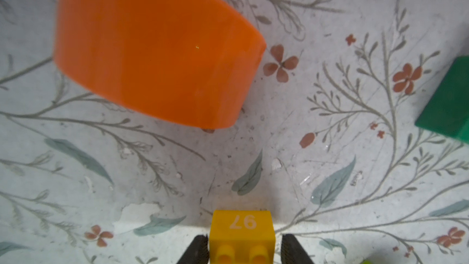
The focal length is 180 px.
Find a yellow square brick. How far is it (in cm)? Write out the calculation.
Location: (242, 238)
Edge pixels: (209, 251), (274, 251)
Span in pixels = 274 - 209 = 65 px
Physical span: about 2.9 cm
Depth = focal length * physical span / span in pixels = 180 * 2.9 / 65 = 8.0 cm
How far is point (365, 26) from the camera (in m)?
0.074
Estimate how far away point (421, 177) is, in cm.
9.5
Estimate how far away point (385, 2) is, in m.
0.071
